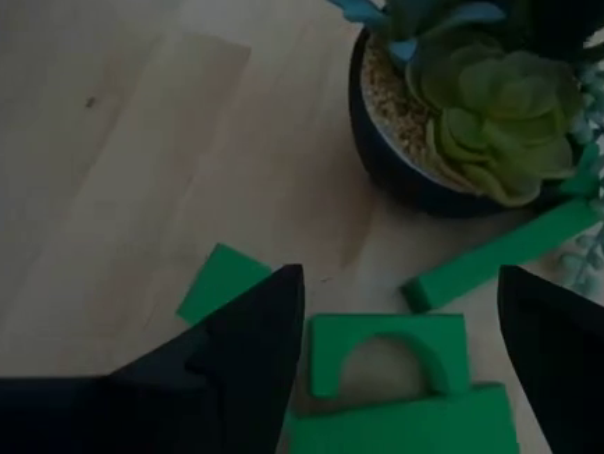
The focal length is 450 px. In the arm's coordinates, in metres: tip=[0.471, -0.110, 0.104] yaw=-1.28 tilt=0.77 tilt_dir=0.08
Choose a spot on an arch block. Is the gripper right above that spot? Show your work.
Arch block: pixel (388, 357)
Where the gripper would land: (356, 326)
Offset right in the picture: about 0.020 m
Offset up in the picture: about -0.008 m
Picture right, in the arm's axes = (cos(yaw), sin(yaw)) = (cos(-1.28), sin(-1.28)) = (0.287, -0.958)
Picture up, in the arm's axes = (-sin(yaw), cos(yaw)) = (0.958, 0.287)
Move = offset right * picture right + offset up * picture up = 0.020 * (0.287, -0.958) + (-0.008) * (0.958, 0.287) = (-0.002, -0.021) m
New position = tip + move = (0.471, -0.110) + (-0.002, -0.021) = (0.469, -0.131) m
Distance to move = sqrt((-0.002)^2 + (-0.021)^2) = 0.021 m
Lined up (within 0.02 m)? 0.021 >= 0.02, so no
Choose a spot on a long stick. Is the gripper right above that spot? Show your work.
Long stick: pixel (500, 254)
Where the gripper would land: (356, 326)
Offset right in the picture: about 0.065 m
Offset up in the picture: about 0.034 m
Picture right, in the arm's axes = (cos(yaw), sin(yaw)) = (cos(-1.28), sin(-1.28)) = (0.287, -0.958)
Picture up, in the arm's axes = (-sin(yaw), cos(yaw)) = (0.958, 0.287)
Move = offset right * picture right + offset up * picture up = 0.065 * (0.287, -0.958) + 0.034 * (0.958, 0.287) = (0.051, -0.053) m
New position = tip + move = (0.471, -0.110) + (0.051, -0.053) = (0.522, -0.163) m
Distance to move = sqrt(0.051^2 + (-0.053)^2) = 0.074 m
Lined up (within 0.02 m)? 0.074 >= 0.02, so no
